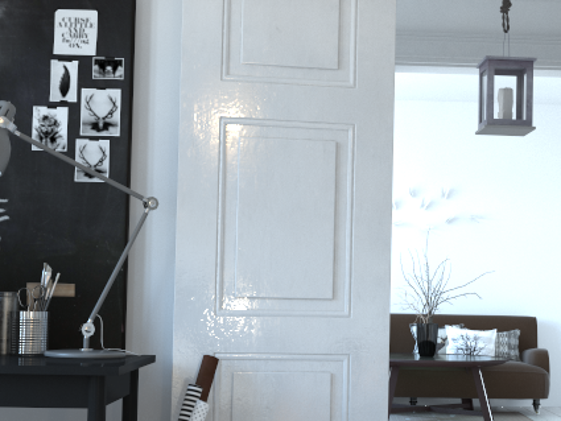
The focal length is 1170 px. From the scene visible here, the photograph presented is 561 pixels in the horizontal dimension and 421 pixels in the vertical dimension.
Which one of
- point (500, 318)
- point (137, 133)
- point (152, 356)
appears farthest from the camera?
point (500, 318)

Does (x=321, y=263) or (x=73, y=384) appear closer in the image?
(x=73, y=384)

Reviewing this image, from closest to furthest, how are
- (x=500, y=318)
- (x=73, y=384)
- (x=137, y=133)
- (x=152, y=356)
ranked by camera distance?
(x=73, y=384), (x=152, y=356), (x=137, y=133), (x=500, y=318)

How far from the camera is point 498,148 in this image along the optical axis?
10.7 metres

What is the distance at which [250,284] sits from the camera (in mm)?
3588

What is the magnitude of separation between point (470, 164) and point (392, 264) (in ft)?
3.87

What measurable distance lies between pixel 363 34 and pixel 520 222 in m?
7.30

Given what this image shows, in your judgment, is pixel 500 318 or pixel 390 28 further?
pixel 500 318

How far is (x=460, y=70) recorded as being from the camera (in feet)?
22.6

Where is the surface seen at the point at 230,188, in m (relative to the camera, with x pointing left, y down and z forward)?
(0.15, -0.07, 3.61)

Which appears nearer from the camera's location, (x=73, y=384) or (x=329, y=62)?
(x=73, y=384)

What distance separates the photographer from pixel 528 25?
6.82m

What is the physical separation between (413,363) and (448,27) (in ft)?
9.66

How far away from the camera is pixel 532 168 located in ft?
35.2

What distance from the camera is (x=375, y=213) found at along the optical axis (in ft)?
12.0

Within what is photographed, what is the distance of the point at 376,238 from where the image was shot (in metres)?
3.64

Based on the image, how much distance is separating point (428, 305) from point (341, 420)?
5.88m

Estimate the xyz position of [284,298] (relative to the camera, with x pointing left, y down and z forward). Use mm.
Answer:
(-13, 272, 3605)

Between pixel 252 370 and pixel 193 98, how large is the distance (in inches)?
33.4

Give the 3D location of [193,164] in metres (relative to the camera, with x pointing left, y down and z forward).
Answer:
(0.26, -0.14, 3.59)

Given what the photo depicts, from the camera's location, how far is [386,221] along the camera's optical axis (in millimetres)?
3653

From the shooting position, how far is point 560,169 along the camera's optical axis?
10714 millimetres

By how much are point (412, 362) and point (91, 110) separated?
17.8 feet
